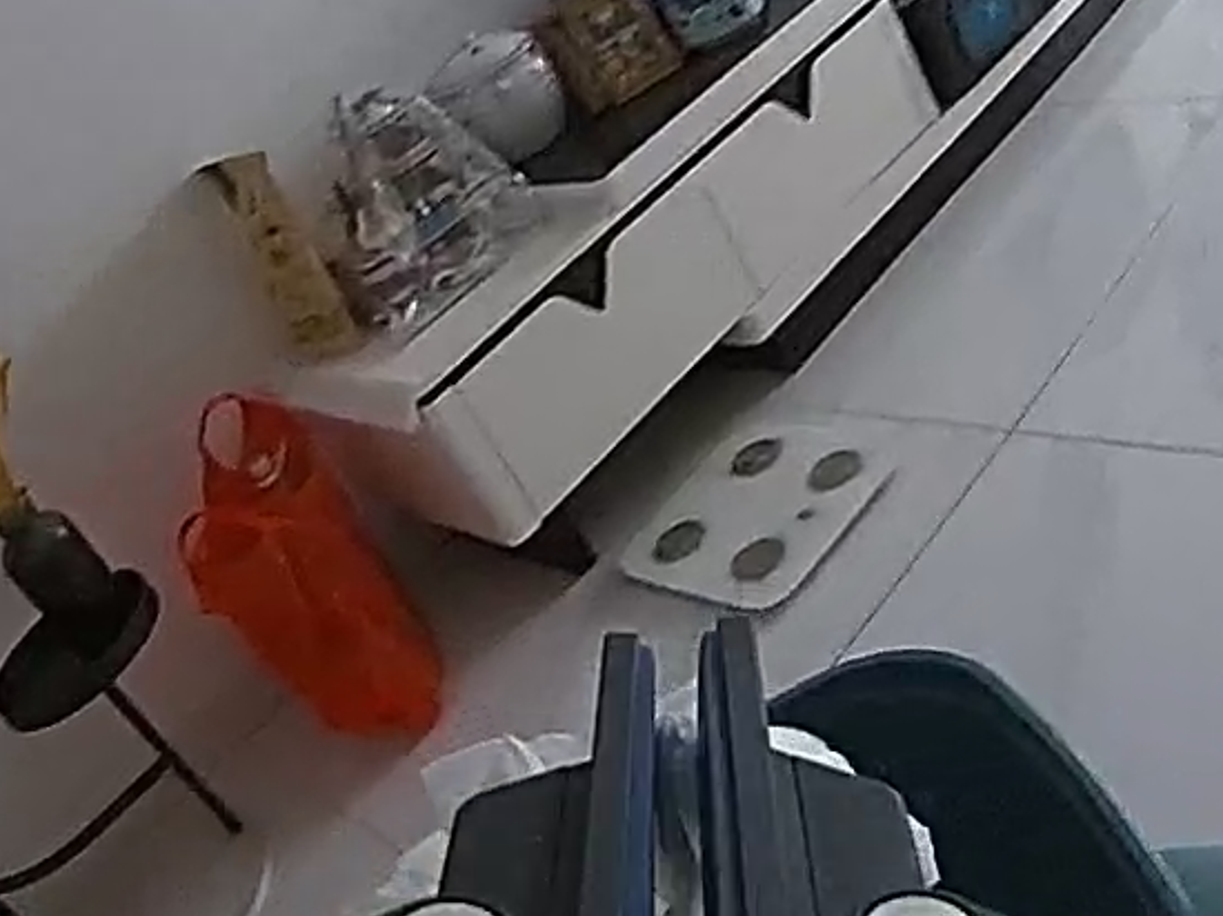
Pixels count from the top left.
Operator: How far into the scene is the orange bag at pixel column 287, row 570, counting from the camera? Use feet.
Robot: 4.9 feet
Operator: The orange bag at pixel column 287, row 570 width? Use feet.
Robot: 0.6 feet
